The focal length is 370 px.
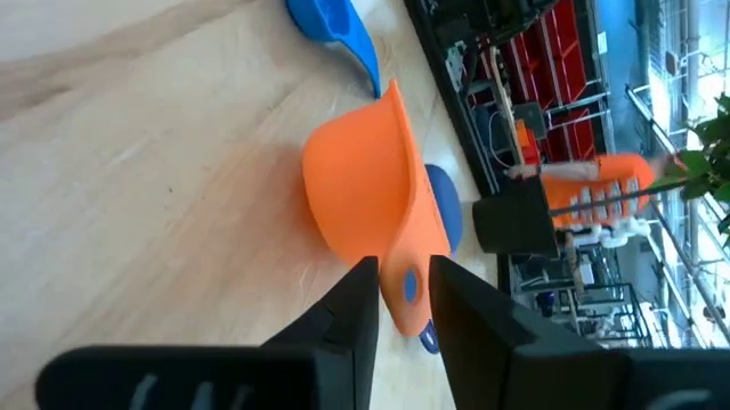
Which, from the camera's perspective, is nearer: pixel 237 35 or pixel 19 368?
pixel 19 368

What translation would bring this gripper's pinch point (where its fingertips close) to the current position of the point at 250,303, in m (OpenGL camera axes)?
(-0.055, -0.018, -0.033)

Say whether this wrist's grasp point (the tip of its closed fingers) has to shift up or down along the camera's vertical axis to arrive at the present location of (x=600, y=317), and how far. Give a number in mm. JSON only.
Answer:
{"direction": "down", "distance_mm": 1343}

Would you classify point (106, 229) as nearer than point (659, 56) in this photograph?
Yes

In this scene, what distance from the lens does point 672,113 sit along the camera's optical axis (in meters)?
3.624

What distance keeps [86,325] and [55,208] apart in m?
0.031

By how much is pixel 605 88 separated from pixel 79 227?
4.501 metres

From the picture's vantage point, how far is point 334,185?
0.498ft

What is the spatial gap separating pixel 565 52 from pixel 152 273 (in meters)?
4.153

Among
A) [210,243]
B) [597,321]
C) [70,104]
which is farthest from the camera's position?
[597,321]

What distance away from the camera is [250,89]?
16.9 centimetres

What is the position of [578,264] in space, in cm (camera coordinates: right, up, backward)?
(187.3, -50.3, -325.0)

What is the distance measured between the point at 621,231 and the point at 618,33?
1985 millimetres

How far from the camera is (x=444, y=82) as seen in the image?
1.638 feet

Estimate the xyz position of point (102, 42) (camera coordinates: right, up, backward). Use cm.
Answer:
(-8.2, 5.1, -11.3)

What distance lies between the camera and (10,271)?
84mm

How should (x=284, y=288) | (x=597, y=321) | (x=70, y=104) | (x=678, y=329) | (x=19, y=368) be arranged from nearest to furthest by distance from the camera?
(x=19, y=368)
(x=70, y=104)
(x=284, y=288)
(x=678, y=329)
(x=597, y=321)

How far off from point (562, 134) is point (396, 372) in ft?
14.289

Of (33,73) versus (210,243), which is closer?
(33,73)

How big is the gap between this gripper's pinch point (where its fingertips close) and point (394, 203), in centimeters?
3.4

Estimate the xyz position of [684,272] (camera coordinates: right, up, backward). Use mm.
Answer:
(3617, -738, -4168)

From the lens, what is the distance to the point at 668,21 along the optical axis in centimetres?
340.5

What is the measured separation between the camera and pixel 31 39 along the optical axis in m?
0.097

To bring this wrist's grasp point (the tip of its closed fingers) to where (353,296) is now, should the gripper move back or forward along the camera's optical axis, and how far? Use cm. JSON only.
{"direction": "back", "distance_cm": 3.2}

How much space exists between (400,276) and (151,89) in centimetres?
10.4

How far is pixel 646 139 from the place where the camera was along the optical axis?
384.8 cm

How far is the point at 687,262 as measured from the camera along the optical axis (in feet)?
13.640
